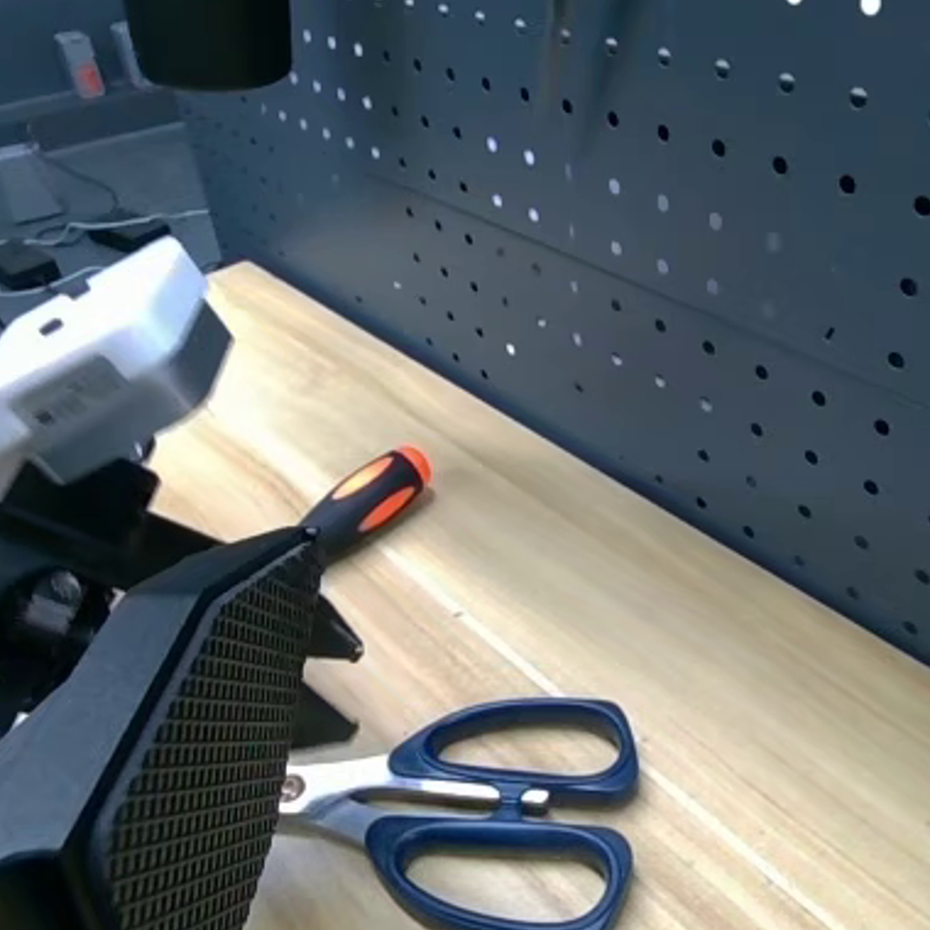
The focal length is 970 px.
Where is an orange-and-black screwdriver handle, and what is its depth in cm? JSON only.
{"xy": [383, 490], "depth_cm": 42.5}
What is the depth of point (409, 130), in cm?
47.0
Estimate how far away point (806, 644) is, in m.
0.38
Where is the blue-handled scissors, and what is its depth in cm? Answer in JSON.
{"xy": [324, 796], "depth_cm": 32.2}
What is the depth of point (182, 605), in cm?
7.8
